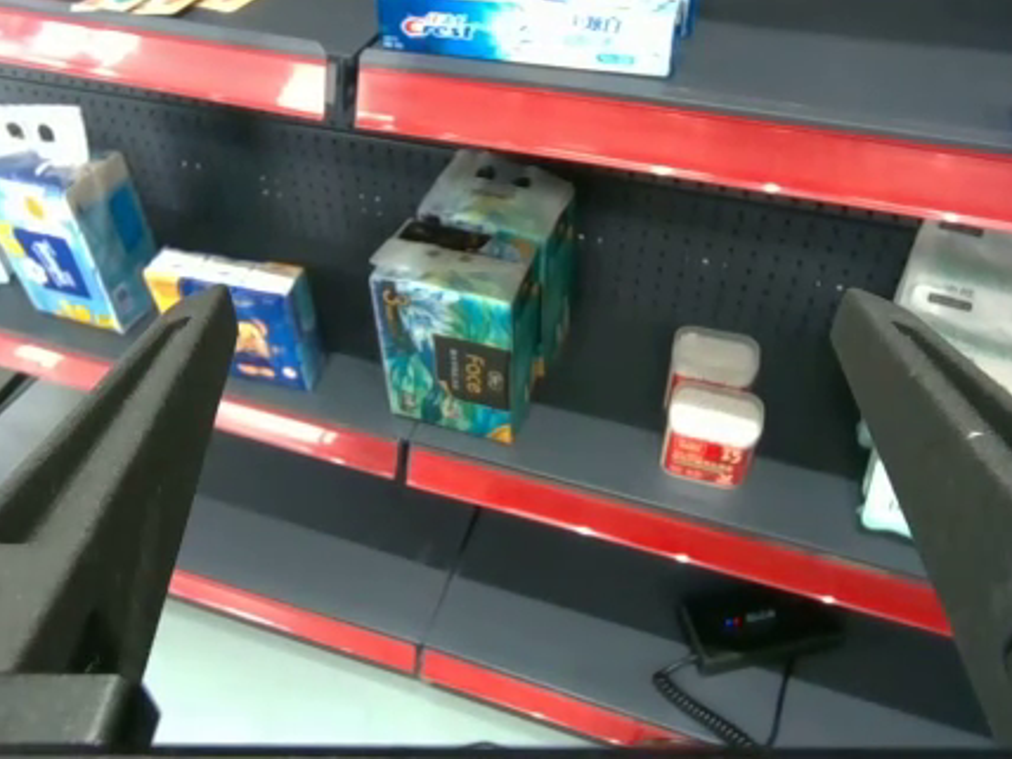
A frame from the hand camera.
How broad is the tall blue toothpaste box at (x=65, y=216)? -> about 150 millimeters
i need the depth for the tall blue toothpaste box at (x=65, y=216) -> about 759 millimeters
